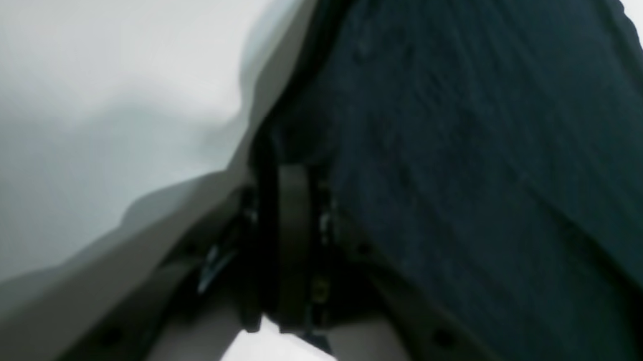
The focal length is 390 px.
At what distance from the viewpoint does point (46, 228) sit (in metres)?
0.09

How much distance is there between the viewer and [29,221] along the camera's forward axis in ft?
0.29

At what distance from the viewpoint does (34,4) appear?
0.10 m

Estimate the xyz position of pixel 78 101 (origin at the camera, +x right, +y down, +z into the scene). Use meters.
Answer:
(-0.066, -0.022, 0.100)

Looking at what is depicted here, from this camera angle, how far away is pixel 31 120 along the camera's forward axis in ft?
0.31

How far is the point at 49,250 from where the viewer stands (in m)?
0.09

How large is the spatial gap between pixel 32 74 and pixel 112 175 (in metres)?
0.03

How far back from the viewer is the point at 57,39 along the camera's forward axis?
100 millimetres

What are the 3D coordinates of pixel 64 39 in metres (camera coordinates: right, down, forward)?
(-0.070, -0.039, 0.101)

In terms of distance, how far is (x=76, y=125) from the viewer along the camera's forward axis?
9.9cm

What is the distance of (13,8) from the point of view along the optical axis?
9.5 centimetres

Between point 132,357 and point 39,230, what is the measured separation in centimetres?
5.8

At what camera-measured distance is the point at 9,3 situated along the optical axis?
9.5 centimetres

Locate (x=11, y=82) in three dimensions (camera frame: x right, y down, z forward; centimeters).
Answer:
(-7.9, -2.5, 9.2)
